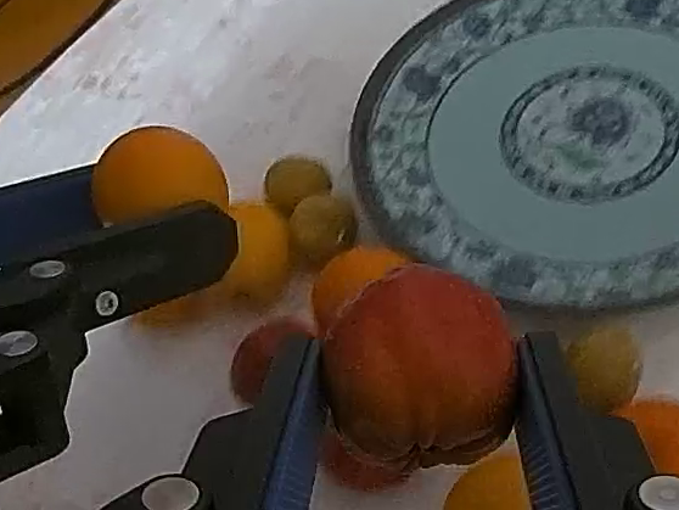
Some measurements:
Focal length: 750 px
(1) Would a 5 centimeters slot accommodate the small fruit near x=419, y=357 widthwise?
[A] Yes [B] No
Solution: A
